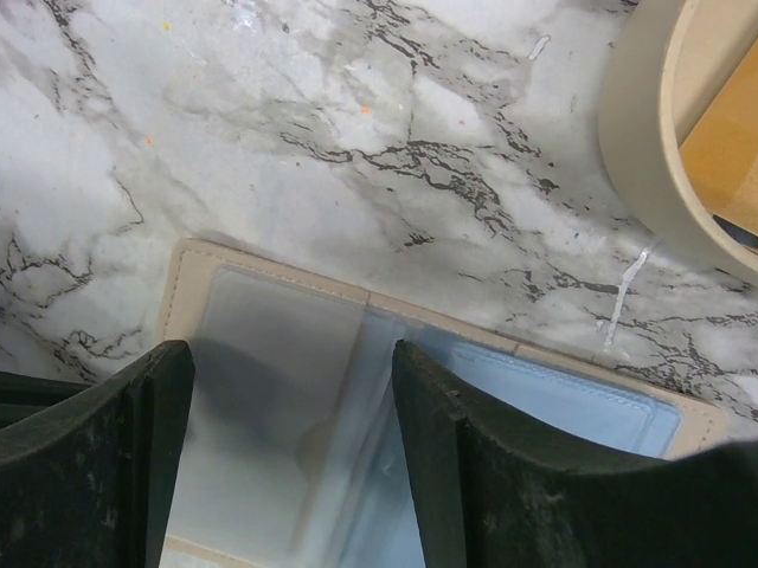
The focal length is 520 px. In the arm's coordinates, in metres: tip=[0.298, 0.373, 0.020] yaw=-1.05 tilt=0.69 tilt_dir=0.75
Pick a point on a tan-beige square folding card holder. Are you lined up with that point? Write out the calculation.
Tan-beige square folding card holder: pixel (561, 397)
Going straight down, the gripper lands at: (295, 343)
Gap right in the picture ≈ 0.076 m
Gap up in the picture ≈ -0.012 m
Picture right, in the arm's axes = (cos(yaw), sin(yaw)) = (cos(-1.05), sin(-1.05)) = (0.498, -0.867)
Picture up, in the arm's axes = (-sin(yaw), cos(yaw)) = (0.867, 0.498)
Move = gap right × picture right + gap up × picture up = 0.076 × (0.498, -0.867) + (-0.012) × (0.867, 0.498) = (0.027, -0.072) m
Target = tip + move = (0.298, 0.373) + (0.027, -0.072) = (0.325, 0.301) m
Length of the move = √(0.027² + (-0.072)²) = 0.077 m
Lined up (within 0.02 m)? 0.077 ≥ 0.02, so no
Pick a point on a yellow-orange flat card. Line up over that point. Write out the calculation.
Yellow-orange flat card: pixel (751, 130)
Going straight down, the gripper lands at: (295, 343)
Gap right in the picture ≈ 0.108 m
Gap up in the picture ≈ 0.058 m
Picture right, in the arm's axes = (cos(yaw), sin(yaw)) = (cos(-1.05), sin(-1.05)) = (0.498, -0.867)
Picture up, in the arm's axes = (-sin(yaw), cos(yaw)) = (0.867, 0.498)
Move = gap right × picture right + gap up × picture up = 0.108 × (0.498, -0.867) + 0.058 × (0.867, 0.498) = (0.104, -0.065) m
Target = tip + move = (0.298, 0.373) + (0.104, -0.065) = (0.402, 0.308) m
Length of the move = √(0.104² + (-0.065)²) = 0.123 m
Lined up to begin with (within 0.02 m)? 0.123 ≥ 0.02, so no
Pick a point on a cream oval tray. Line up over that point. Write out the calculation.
Cream oval tray: pixel (633, 154)
Going straight down, the gripper lands at: (295, 343)
Gap right in the picture ≈ 0.077 m
Gap up in the picture ≈ 0.052 m
Picture right, in the arm's axes = (cos(yaw), sin(yaw)) = (cos(-1.05), sin(-1.05)) = (0.498, -0.867)
Picture up, in the arm's axes = (-sin(yaw), cos(yaw)) = (0.867, 0.498)
Move = gap right × picture right + gap up × picture up = 0.077 × (0.498, -0.867) + 0.052 × (0.867, 0.498) = (0.083, -0.041) m
Target = tip + move = (0.298, 0.373) + (0.083, -0.041) = (0.381, 0.332) m
Length of the move = √(0.083² + (-0.041)²) = 0.093 m
Lined up to begin with (within 0.02 m)? 0.093 ≥ 0.02, so no
